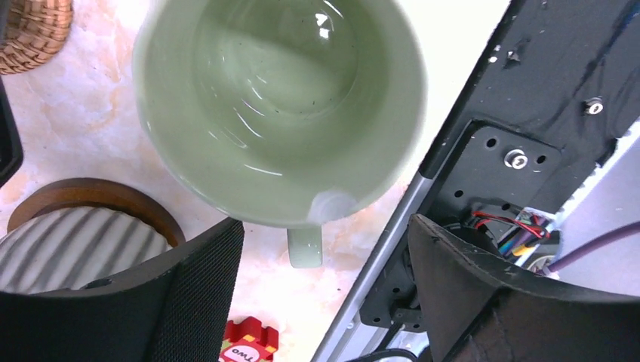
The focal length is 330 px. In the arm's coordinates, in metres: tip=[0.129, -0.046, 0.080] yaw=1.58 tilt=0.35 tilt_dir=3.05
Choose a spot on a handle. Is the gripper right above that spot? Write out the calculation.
Handle: at (303, 237)
Where the gripper would land: (325, 223)
Offset right in the image ≈ -0.010 m
Offset up in the image ≈ 0.004 m
Image right, in the arm's axes = (cos(yaw), sin(yaw)) = (cos(1.58), sin(1.58)) = (-0.009, 1.000)
Image up, in the arm's axes = (-sin(yaw), cos(yaw)) = (-1.000, -0.009)
Move = offset right × image right + offset up × image up = -0.010 × (-0.009, 1.000) + 0.004 × (-1.000, -0.009) = (-0.004, -0.010) m
Target = tip + move = (0.129, -0.046) + (-0.004, -0.010) = (0.125, -0.056) m
Length of the move = √((-0.004)² + (-0.010)²) = 0.011 m
Lined up (within 0.02 m)? 0.011 < 0.02, so yes
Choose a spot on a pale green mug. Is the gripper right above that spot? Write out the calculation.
Pale green mug: at (281, 82)
Where the gripper would land: (325, 223)
Offset right in the image ≈ -0.023 m
Offset up in the image ≈ 0.048 m
Image right, in the arm's axes = (cos(yaw), sin(yaw)) = (cos(1.58), sin(1.58)) = (-0.009, 1.000)
Image up, in the arm's axes = (-sin(yaw), cos(yaw)) = (-1.000, -0.009)
Move = offset right × image right + offset up × image up = -0.023 × (-0.009, 1.000) + 0.048 × (-1.000, -0.009) = (-0.048, -0.023) m
Target = tip + move = (0.129, -0.046) + (-0.048, -0.023) = (0.081, -0.069) m
Length of the move = √((-0.048)² + (-0.023)²) = 0.053 m
Lined up (within 0.02 m)? 0.053 ≥ 0.02, so no
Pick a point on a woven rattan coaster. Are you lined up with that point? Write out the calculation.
Woven rattan coaster: at (38, 19)
Where the gripper would land: (325, 223)
Offset right in the image ≈ -0.136 m
Offset up in the image ≈ 0.080 m
Image right, in the arm's axes = (cos(yaw), sin(yaw)) = (cos(1.58), sin(1.58)) = (-0.009, 1.000)
Image up, in the arm's axes = (-sin(yaw), cos(yaw)) = (-1.000, -0.009)
Move = offset right × image right + offset up × image up = -0.136 × (-0.009, 1.000) + 0.080 × (-1.000, -0.009) = (-0.079, -0.137) m
Target = tip + move = (0.129, -0.046) + (-0.079, -0.137) = (0.050, -0.183) m
Length of the move = √((-0.079)² + (-0.137)²) = 0.158 m
Lined up (within 0.02 m)? 0.158 ≥ 0.02, so no
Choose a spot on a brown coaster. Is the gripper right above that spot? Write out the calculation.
Brown coaster: at (72, 192)
Where the gripper would land: (325, 223)
Offset right in the image ≈ -0.154 m
Offset up in the image ≈ -0.015 m, ignoring height (the point only appears above the landing spot because of the viewpoint)
Image right, in the arm's axes = (cos(yaw), sin(yaw)) = (cos(1.58), sin(1.58)) = (-0.009, 1.000)
Image up, in the arm's axes = (-sin(yaw), cos(yaw)) = (-1.000, -0.009)
Move = offset right × image right + offset up × image up = -0.154 × (-0.009, 1.000) + (-0.015) × (-1.000, -0.009) = (0.016, -0.154) m
Target = tip + move = (0.129, -0.046) + (0.016, -0.154) = (0.145, -0.200) m
Length of the move = √(0.016² + (-0.154)²) = 0.155 m
Lined up (within 0.02 m)? 0.155 ≥ 0.02, so no
